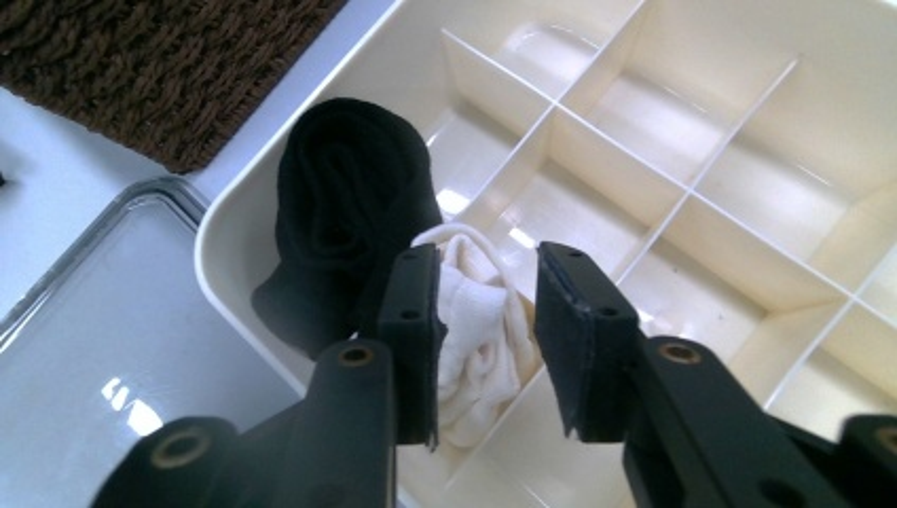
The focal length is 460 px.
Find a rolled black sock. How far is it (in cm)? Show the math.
Location: (350, 212)
Opposite edges: (276, 330), (400, 116)
Size in the image = √((400 - 276)² + (330 - 116)²) = 247 px
True size ≈ 8.2 cm
Depth = focal length × true size / size in the image = 460 × 8.2 / 247 = 15.3 cm
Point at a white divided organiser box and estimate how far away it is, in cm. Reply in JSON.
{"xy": [739, 191], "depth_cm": 19.8}
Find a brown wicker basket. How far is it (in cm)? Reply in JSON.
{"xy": [159, 64], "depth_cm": 19.8}
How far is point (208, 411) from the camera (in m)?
0.22
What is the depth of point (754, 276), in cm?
17.0
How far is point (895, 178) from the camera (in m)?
0.17
